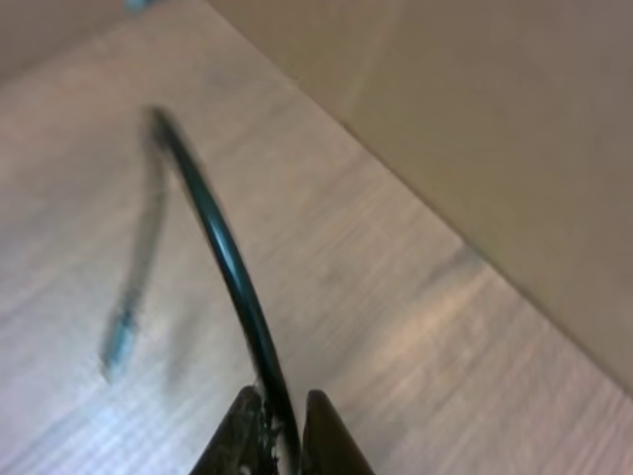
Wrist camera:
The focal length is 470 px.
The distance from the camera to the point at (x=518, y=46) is 27 centimeters.
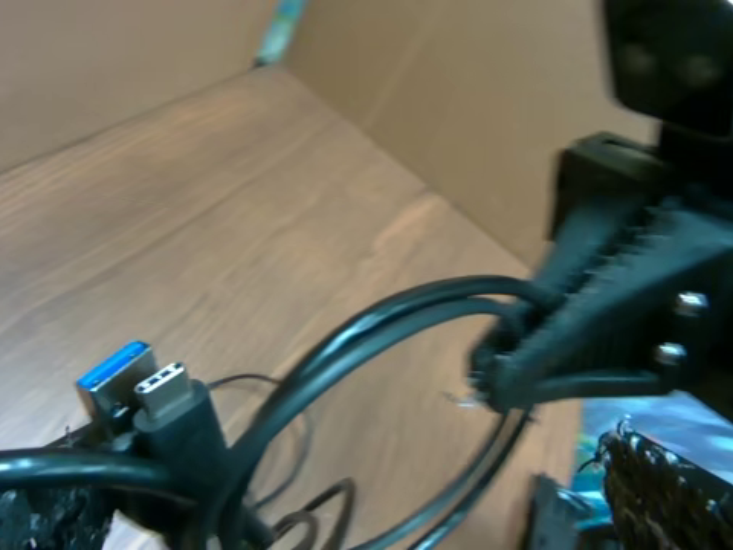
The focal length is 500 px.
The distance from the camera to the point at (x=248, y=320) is 60 centimeters.
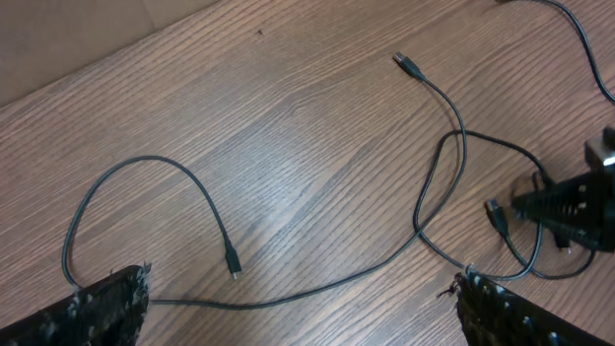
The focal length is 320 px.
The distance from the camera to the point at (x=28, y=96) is 35 centimeters.
